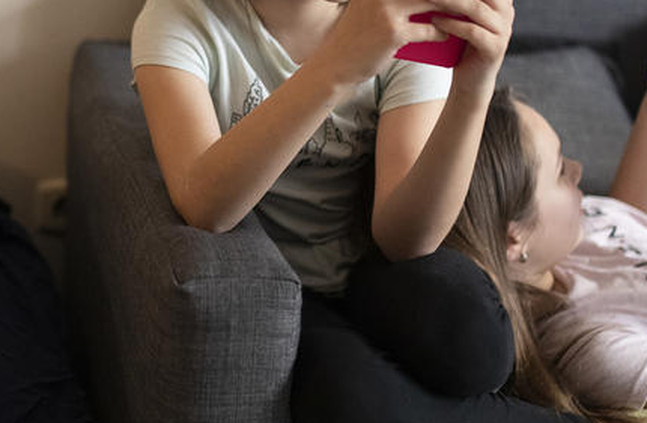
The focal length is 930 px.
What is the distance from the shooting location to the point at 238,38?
43.5 inches

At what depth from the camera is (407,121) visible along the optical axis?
3.50ft

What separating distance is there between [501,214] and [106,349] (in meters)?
0.51

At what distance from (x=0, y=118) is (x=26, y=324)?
60cm

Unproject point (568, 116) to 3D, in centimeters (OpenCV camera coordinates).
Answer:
(42, -17, 164)

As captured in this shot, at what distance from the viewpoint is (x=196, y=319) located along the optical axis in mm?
829

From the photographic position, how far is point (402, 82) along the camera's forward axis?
1090 millimetres

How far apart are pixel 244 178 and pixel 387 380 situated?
0.24 metres

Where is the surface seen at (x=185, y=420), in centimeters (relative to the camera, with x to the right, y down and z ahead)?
(-13, 19, 86)

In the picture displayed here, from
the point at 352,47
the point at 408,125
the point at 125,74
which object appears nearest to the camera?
the point at 352,47

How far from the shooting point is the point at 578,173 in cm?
129

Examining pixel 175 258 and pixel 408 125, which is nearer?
pixel 175 258

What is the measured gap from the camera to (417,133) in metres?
1.06

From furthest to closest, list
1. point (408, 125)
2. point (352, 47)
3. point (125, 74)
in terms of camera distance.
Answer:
point (125, 74) → point (408, 125) → point (352, 47)

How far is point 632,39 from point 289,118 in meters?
1.13

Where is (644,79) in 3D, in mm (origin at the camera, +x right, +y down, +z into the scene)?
(594, -250, 1782)

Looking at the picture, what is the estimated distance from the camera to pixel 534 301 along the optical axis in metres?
1.18

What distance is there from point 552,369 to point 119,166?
1.81 ft

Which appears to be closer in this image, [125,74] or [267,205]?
[267,205]

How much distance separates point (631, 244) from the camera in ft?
4.28

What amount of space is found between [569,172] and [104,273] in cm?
63

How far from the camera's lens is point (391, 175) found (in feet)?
3.45

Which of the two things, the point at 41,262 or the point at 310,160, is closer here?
the point at 310,160
